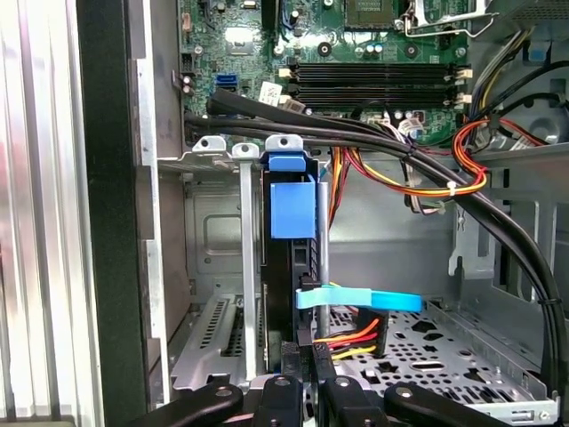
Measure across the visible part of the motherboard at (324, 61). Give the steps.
True span: about 23.1 cm
Endpoints: (180, 43), (453, 77)
Apparent span = sqrt((453 - 180)^2 + (77 - 43)^2) = 275 px
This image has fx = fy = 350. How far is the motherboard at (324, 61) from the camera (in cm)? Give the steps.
Distance from the camera = focal length * true span / apparent span = 350 * 23.1 / 275 = 29.4 cm
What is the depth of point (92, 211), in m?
0.143
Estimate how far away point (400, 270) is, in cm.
33.5
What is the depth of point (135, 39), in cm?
14.4
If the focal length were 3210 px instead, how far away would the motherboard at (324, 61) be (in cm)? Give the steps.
Distance from the camera = focal length * true span / apparent span = 3210 * 23.1 / 275 = 269.6 cm
